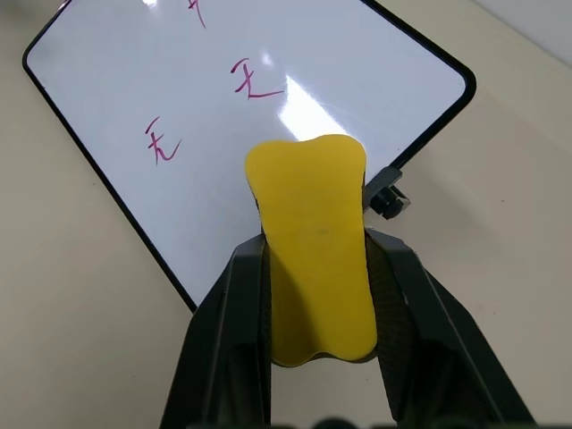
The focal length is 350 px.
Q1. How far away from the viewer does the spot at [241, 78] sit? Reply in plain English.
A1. The spot at [241, 78] is at a depth of 22.0 cm.

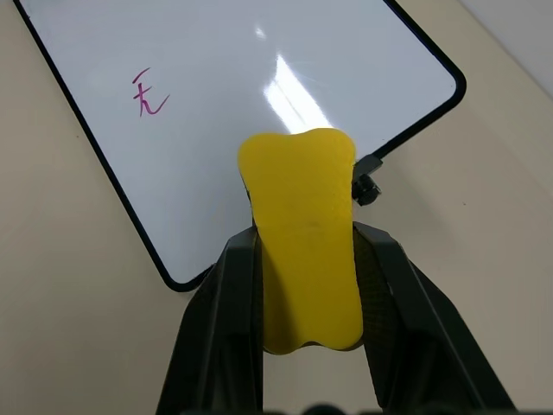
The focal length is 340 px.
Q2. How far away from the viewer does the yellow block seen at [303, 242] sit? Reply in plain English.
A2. The yellow block seen at [303, 242] is at a depth of 9.1 cm.

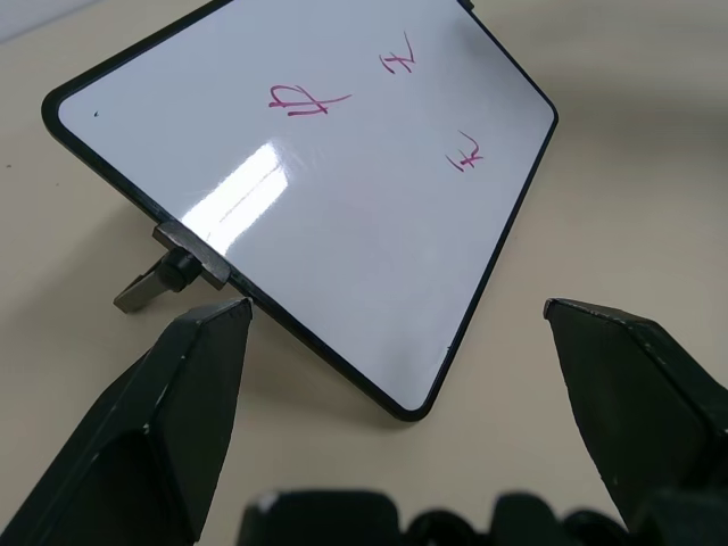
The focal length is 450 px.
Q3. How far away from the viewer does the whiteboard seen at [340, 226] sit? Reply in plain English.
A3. The whiteboard seen at [340, 226] is at a depth of 21.3 cm.

